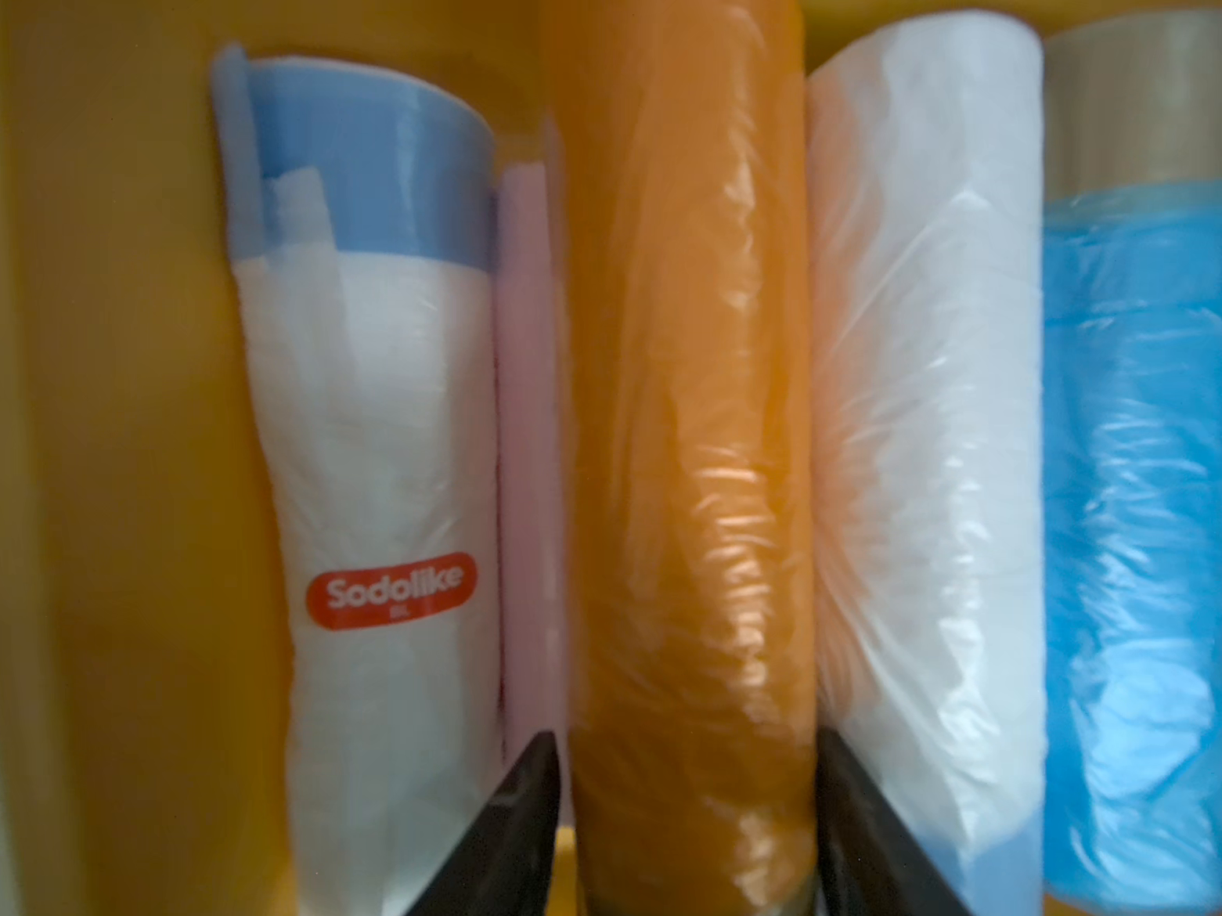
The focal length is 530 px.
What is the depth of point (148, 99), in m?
0.07
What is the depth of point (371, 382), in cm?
9.0
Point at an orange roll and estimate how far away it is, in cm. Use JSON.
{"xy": [674, 81], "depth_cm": 6.7}
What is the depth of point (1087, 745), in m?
0.10
